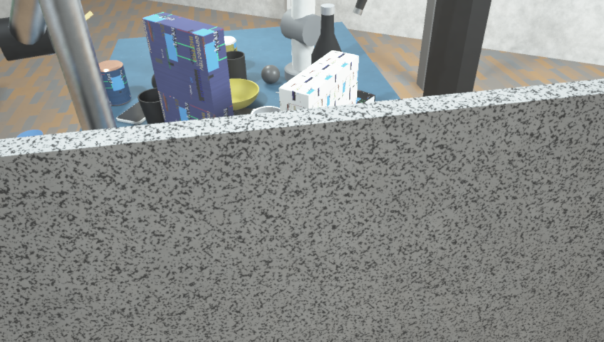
The box at (189, 68) or the can at (115, 82): which one is farther away from the camera? Answer: can
The surface at (169, 56) or the surface at (360, 59): which one is farther away from the camera? Answer: surface at (360, 59)
The ball at (270, 74) or the surface at (158, 113): which one is farther away from the camera? Answer: ball at (270, 74)
